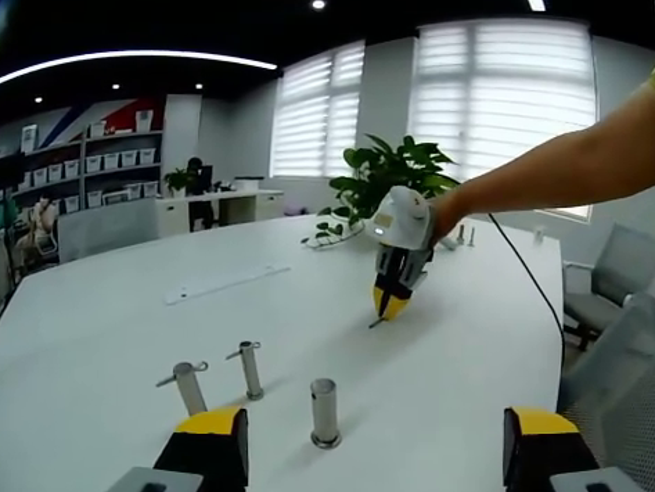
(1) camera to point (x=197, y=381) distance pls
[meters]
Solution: 0.22
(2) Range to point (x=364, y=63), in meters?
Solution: 2.88
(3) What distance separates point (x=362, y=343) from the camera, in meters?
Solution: 0.37
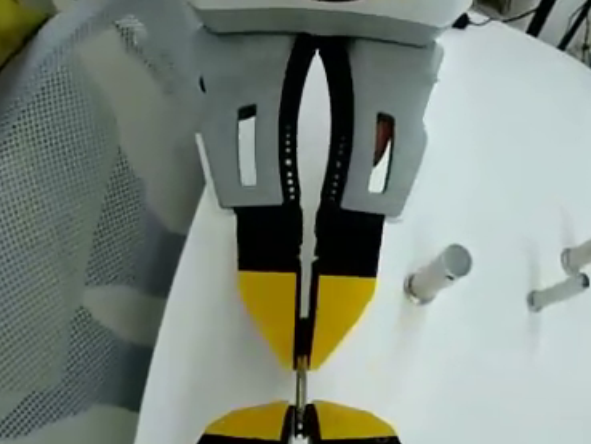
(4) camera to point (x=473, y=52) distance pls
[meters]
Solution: 0.36
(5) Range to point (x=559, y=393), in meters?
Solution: 0.19
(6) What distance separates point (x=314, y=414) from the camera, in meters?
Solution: 0.09
